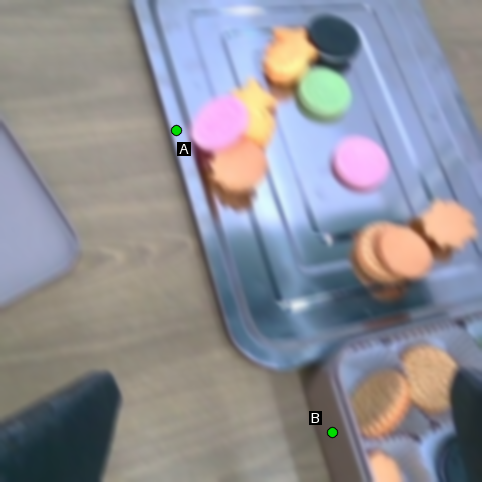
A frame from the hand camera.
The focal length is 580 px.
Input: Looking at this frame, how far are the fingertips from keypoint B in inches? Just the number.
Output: 8.8
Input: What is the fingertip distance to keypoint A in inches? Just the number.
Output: 12.7
